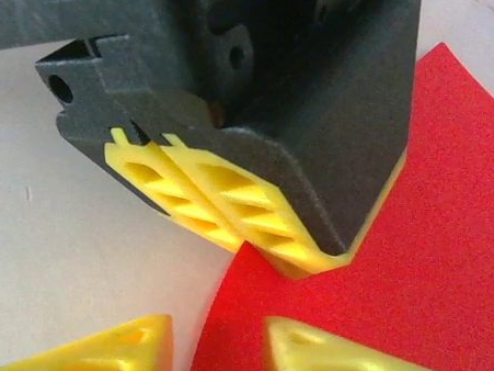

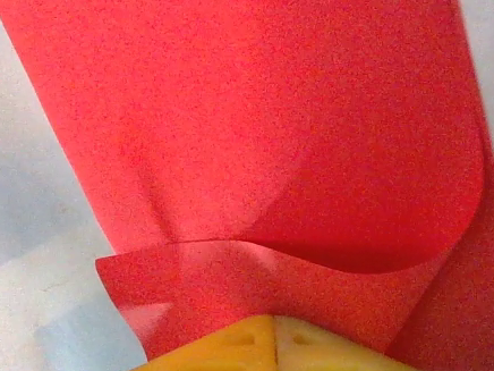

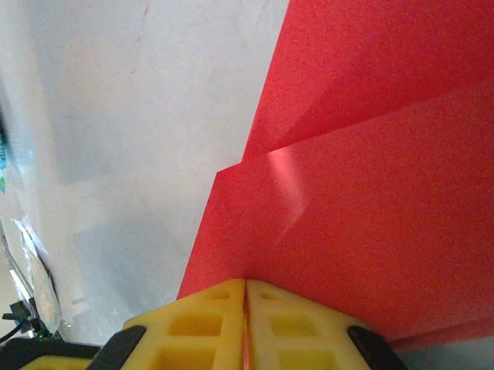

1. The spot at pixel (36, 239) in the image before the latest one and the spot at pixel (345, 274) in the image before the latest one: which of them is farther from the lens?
spot at pixel (36, 239) in the image before the latest one
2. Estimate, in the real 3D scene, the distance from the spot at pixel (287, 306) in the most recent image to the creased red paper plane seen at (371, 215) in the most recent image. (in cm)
3.0
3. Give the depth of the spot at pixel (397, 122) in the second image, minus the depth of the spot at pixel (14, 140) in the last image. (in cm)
-22.3
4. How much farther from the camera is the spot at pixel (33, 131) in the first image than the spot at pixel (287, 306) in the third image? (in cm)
5.7
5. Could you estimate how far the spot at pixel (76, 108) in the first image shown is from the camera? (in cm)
7.8
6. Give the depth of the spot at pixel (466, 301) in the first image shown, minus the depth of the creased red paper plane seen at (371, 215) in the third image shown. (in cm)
8.6
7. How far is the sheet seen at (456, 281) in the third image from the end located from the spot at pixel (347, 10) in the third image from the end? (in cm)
10.8
